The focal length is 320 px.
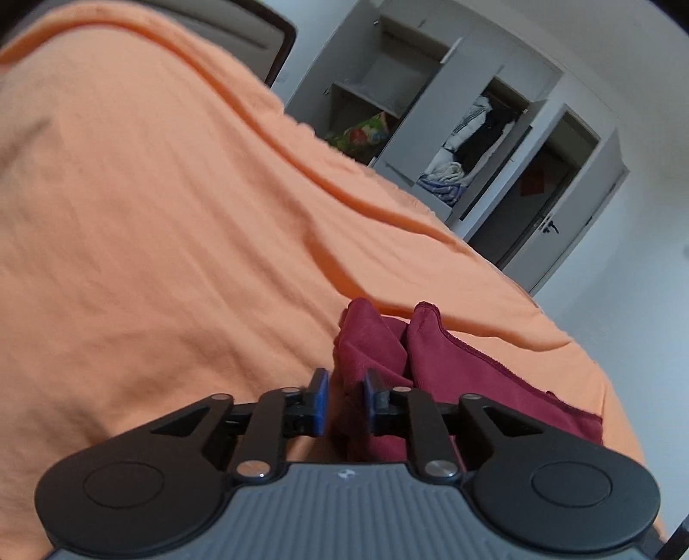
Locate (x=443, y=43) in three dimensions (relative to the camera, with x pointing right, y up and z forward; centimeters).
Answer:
(86.3, 233.6, 211.4)

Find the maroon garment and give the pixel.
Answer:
(388, 345)

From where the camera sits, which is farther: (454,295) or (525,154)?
(525,154)

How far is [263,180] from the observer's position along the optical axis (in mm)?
229

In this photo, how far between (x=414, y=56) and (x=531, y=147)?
5.425 feet

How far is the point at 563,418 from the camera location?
32.1 centimetres

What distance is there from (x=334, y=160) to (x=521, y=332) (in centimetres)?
47.6

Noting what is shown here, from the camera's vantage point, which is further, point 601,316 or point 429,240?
point 601,316

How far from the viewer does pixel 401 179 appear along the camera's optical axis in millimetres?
2711

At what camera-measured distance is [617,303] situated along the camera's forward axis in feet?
6.345

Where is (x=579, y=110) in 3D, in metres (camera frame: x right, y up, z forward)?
(2.121, 1.726, 1.939)

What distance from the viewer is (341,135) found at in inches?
116.09

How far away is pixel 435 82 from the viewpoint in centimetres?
227.0

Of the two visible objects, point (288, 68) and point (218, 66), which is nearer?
point (218, 66)

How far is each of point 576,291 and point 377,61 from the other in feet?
10.727

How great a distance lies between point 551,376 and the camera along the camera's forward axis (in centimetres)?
46.8

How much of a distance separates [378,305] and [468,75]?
2910mm

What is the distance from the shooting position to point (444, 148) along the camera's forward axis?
256.4cm
